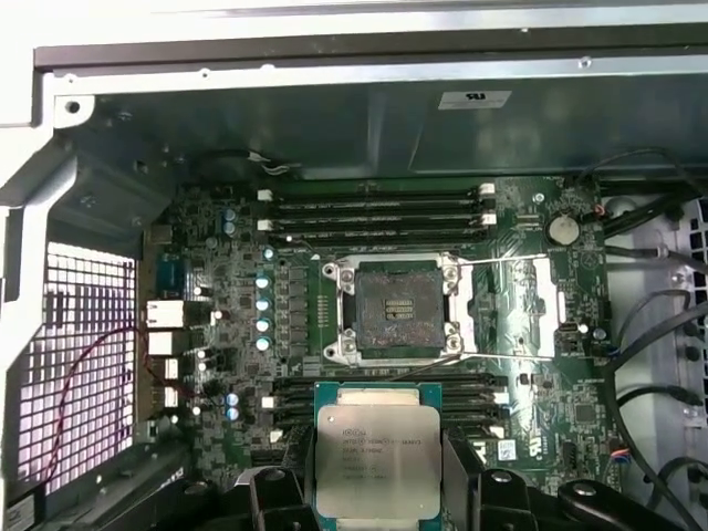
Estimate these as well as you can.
Q1. What depth would a depth sensor at the camera report for the small flat silvery-grey square cpu located at (x=377, y=448)? No need to be exact. Answer in a sentence.
A1. The distance from the camera to the small flat silvery-grey square cpu located at (x=377, y=448) is 150 mm.

Q2. What depth would a depth sensor at the camera report for the open metal-framed socket located at (x=395, y=309)? No need to be exact. Answer in a sentence.
A2. The distance from the camera to the open metal-framed socket located at (x=395, y=309) is 297 mm.

Q3. What depth would a depth sensor at the camera report for the green motherboard located at (x=519, y=414)? No need to be exact. Answer in a sentence.
A3. The distance from the camera to the green motherboard located at (x=519, y=414) is 292 mm.

